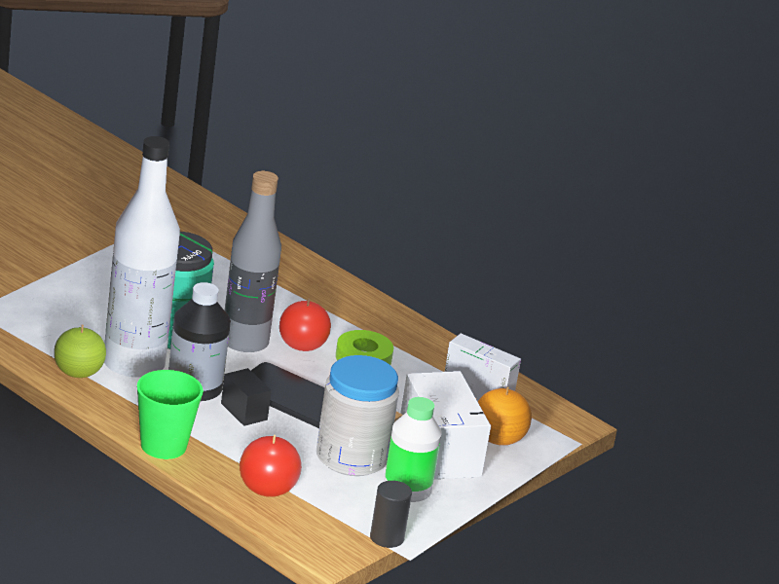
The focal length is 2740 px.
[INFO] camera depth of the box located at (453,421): 10.4 feet.
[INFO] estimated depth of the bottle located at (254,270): 10.9 feet.
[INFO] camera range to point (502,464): 10.6 feet.
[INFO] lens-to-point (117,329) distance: 10.7 feet.
